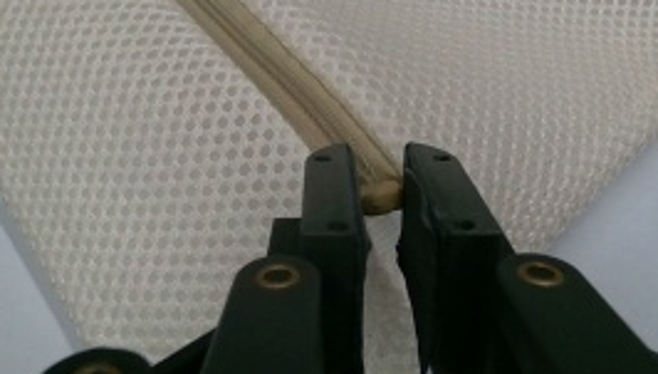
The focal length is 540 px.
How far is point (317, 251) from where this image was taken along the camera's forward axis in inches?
3.01

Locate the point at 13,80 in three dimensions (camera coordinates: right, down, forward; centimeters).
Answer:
(-8.2, -2.8, 13.8)

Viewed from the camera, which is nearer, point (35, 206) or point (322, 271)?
point (322, 271)

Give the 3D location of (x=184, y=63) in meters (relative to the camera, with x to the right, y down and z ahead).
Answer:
(-0.036, -0.031, 0.131)

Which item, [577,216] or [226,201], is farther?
[577,216]

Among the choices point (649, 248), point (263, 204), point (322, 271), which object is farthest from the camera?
point (649, 248)

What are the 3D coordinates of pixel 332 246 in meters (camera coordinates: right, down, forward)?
(0.001, 0.008, 0.076)

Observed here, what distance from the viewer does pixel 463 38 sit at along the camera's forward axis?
0.553ft

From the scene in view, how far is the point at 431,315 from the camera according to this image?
0.08m

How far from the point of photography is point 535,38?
0.17 m

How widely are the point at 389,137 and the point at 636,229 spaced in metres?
0.09

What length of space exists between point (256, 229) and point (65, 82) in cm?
6.5

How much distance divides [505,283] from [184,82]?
0.302 feet

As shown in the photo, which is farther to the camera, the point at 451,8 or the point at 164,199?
the point at 451,8

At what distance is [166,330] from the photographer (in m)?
0.11

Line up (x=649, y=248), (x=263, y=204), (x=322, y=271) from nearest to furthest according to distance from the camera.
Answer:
(x=322, y=271)
(x=263, y=204)
(x=649, y=248)

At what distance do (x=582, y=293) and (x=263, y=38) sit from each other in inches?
4.17

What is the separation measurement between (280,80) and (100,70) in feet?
0.15

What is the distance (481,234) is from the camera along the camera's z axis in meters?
0.08

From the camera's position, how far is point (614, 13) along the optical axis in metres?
0.17

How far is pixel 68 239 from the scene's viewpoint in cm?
12.4

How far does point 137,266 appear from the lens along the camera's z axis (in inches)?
4.71
